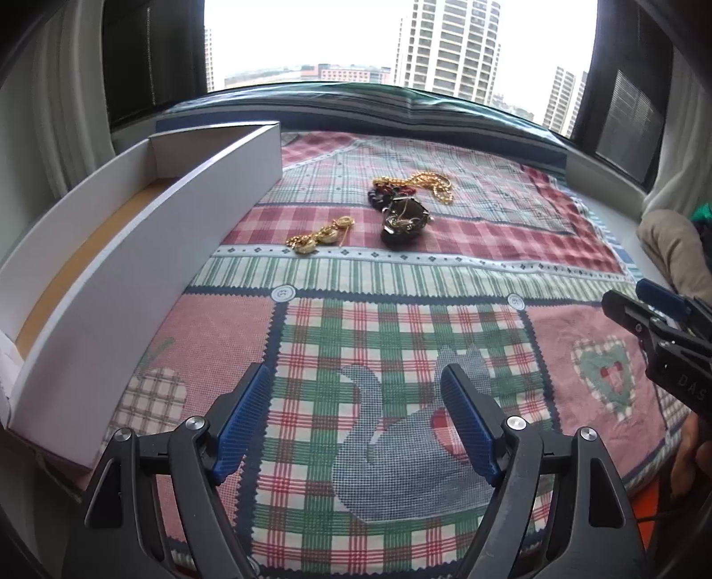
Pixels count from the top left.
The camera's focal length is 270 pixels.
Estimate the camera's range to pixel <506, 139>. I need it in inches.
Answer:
22.4 inches
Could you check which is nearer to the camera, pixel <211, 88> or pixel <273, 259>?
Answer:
pixel <273, 259>
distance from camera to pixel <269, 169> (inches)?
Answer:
14.7 inches
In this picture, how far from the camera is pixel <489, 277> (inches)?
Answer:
11.3 inches
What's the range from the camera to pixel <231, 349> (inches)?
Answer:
8.3 inches
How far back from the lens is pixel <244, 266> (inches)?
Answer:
11.0 inches
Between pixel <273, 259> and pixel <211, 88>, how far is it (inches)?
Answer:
30.5 inches
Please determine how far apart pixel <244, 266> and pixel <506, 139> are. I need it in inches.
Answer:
28.2 inches
